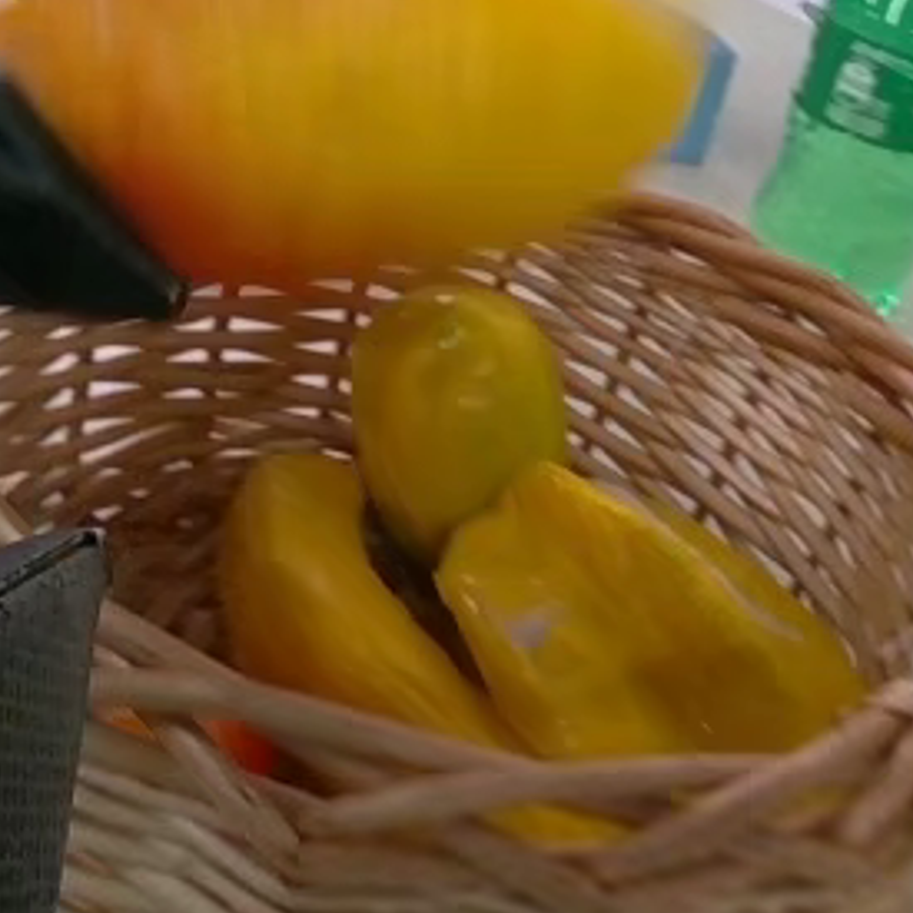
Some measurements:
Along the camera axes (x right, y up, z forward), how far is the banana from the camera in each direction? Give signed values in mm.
-21, -19, 252

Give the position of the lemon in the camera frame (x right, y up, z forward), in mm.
2, 20, 273

